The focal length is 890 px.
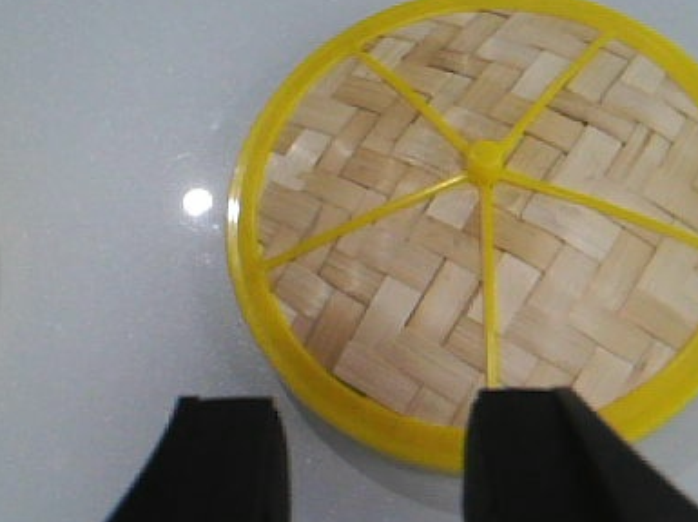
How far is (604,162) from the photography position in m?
0.350

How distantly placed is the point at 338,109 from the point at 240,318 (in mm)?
99

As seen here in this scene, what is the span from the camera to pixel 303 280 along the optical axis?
13.95 inches

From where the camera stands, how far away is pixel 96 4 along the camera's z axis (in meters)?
0.461

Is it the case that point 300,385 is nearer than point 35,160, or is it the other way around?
point 300,385

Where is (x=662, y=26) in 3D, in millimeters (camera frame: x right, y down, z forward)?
(147, -110, 415)

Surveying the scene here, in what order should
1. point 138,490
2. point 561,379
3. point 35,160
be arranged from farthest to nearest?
1. point 35,160
2. point 561,379
3. point 138,490

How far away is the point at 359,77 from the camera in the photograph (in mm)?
391

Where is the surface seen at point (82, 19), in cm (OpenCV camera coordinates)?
(-13.7, -12.5, 45.8)

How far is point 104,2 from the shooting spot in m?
0.460

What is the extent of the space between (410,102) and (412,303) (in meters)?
0.090

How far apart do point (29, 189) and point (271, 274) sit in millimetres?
136

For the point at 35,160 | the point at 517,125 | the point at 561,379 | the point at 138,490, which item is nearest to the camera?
the point at 138,490

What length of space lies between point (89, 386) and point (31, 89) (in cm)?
16.0

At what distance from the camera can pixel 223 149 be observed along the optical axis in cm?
41.5

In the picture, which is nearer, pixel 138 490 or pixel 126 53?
pixel 138 490

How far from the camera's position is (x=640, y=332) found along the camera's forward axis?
0.331 metres

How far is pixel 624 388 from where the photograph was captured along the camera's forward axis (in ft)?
1.072

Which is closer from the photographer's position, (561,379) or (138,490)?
(138,490)

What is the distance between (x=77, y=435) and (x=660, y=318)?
0.233 metres

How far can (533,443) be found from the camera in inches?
3.75

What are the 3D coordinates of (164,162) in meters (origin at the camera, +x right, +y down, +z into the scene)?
(-0.086, -0.046, 0.416)

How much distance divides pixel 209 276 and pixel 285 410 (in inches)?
2.77
